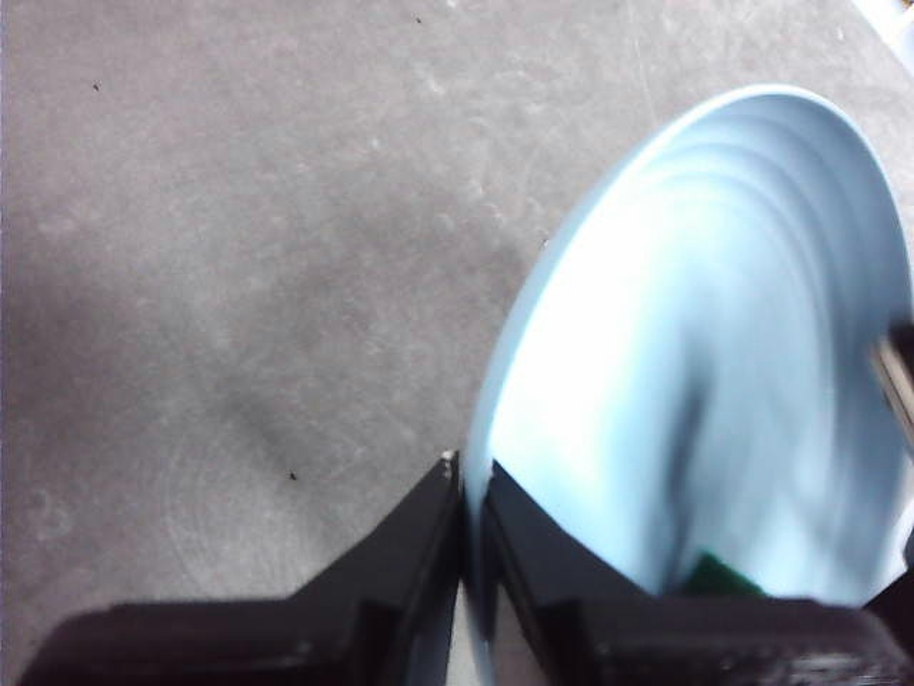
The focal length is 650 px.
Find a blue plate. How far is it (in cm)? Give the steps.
Location: (680, 399)
Opposite edges: (678, 582), (704, 104)
Apparent size = sqrt((704 - 678)^2 + (582 - 104)^2) = 479 px
True size: about 13.1 cm
Distance = focal length * true size / apparent size = 650 * 13.1 / 479 = 17.8 cm
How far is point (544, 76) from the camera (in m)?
0.52
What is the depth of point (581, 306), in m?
0.16
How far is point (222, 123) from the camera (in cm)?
38.5
